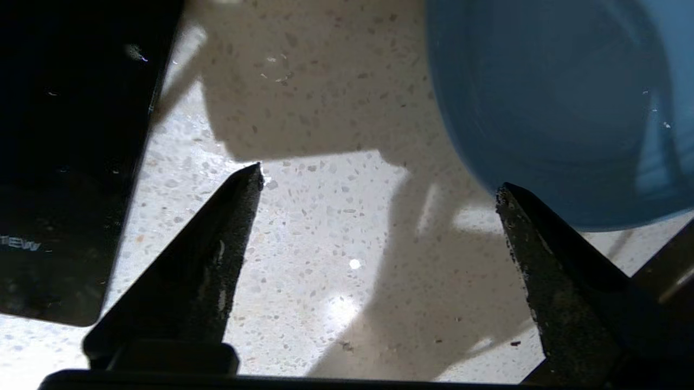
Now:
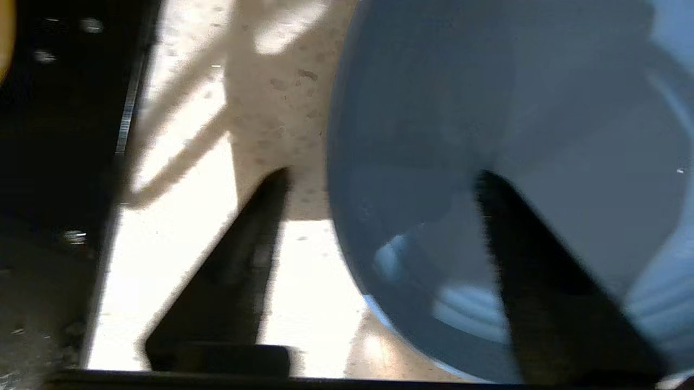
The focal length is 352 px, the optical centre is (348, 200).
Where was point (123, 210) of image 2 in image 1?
[191, 29]
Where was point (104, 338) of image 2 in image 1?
[157, 178]
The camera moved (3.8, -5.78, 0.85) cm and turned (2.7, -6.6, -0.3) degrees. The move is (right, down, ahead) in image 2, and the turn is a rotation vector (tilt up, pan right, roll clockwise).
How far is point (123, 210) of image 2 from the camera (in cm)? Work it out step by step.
Same point in image 1: (191, 29)
Lens distortion: small
With the camera's turn undone = (191, 29) rotated by (-2.7, 6.6, 0.3) degrees = (241, 55)
Disparity in y = 55 − 210 = -155 px
Pixels from centre = 55 − 200 = -145 px
Depth = (focal length × move down − pixels from centre × move ahead) / disparity = (352 × (-5.78) − (-145) × 0.85) / (-155) = (-2034.56 − (-123.25)) / (-155) = -1911.31 / (-155) = 12.3 cm
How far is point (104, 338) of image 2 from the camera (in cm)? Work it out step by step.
Same point in image 1: (157, 178)
Lens distortion: small
With the camera's turn undone = (157, 178) rotated by (-2.7, 6.6, 0.3) degrees = (207, 195)
Disparity in y = 195 − 338 = -143 px
Pixels from centre = 195 − 200 = -5 px
Depth = (focal length × move down − pixels from centre × move ahead) / disparity = (352 × (-5.78) − (-5) × 0.85) / (-143) = (-2034.56 − (-4.25)) / (-143) = -2030.31 / (-143) = 14.2 cm
